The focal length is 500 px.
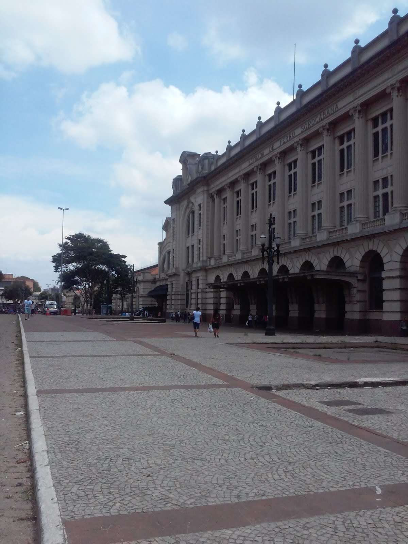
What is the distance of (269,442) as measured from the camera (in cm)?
635

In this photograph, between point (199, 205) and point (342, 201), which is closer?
point (342, 201)

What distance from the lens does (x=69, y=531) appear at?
12.6ft

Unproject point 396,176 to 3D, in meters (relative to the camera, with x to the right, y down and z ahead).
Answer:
(12.09, -5.99, 31.47)

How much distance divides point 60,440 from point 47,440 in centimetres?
16

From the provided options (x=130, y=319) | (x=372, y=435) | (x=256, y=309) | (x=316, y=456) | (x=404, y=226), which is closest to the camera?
(x=316, y=456)

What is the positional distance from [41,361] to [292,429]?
30.7ft

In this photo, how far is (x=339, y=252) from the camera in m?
35.9

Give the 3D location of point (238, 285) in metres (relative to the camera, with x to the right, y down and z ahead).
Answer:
(3.28, 1.23, 47.16)

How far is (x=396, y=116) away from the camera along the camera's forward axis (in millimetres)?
31922

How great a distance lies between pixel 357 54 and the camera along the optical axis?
35344 mm

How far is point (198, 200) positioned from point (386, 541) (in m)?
63.5

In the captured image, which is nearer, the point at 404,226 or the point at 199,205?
the point at 404,226

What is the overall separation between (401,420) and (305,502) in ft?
13.1

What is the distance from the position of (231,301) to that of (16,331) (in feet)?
101

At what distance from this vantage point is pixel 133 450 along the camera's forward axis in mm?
5906

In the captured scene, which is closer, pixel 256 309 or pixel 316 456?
pixel 316 456

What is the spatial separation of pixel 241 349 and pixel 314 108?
2694 centimetres

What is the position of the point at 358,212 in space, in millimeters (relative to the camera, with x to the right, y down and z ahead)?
(10725, -4118, 34781)

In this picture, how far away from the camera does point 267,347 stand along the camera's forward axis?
2091 centimetres

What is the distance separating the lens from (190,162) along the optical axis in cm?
7069

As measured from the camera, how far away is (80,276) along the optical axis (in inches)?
2906

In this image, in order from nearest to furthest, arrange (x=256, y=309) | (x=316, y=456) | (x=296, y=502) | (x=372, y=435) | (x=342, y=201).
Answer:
(x=296, y=502) → (x=316, y=456) → (x=372, y=435) → (x=342, y=201) → (x=256, y=309)
